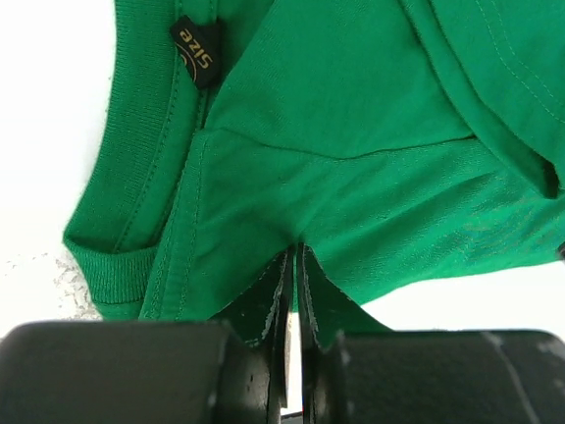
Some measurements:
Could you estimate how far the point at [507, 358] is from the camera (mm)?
31
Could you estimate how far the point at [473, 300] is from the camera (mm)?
221
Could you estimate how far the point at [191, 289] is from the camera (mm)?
125
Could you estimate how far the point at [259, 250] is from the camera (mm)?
133
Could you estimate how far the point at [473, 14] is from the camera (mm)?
124
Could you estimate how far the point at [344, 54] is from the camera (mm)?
116
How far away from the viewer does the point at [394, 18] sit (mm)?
118
